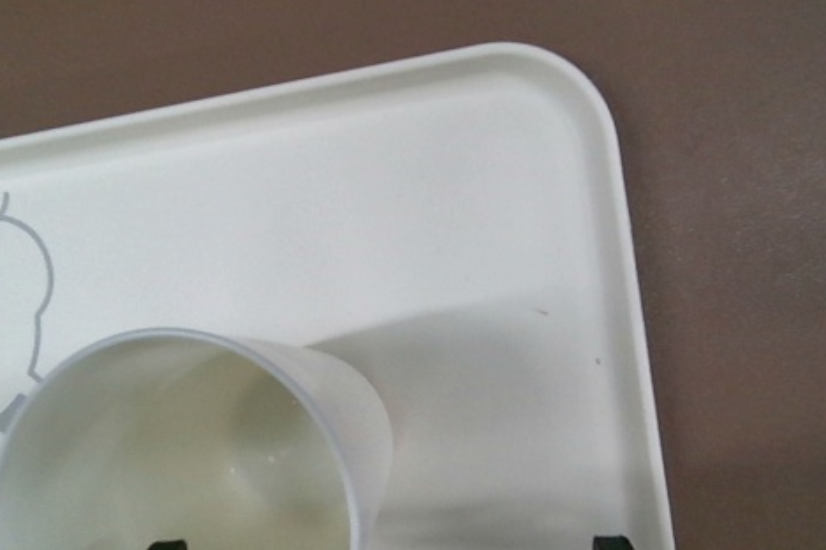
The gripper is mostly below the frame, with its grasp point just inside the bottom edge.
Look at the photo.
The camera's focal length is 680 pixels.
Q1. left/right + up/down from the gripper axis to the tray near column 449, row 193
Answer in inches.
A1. The gripper should go 0.6 in to the right and 3.4 in up.

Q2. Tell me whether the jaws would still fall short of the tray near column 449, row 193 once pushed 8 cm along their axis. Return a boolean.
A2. false

